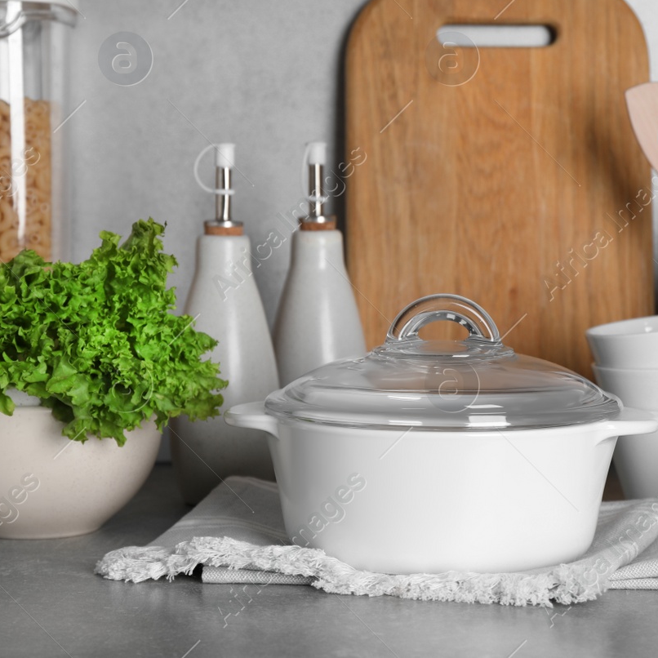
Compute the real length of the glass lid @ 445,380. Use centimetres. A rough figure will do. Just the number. 19
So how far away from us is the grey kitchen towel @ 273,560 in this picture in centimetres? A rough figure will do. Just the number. 90
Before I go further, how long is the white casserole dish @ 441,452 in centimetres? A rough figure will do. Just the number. 23
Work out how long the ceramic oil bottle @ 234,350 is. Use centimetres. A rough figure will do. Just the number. 23
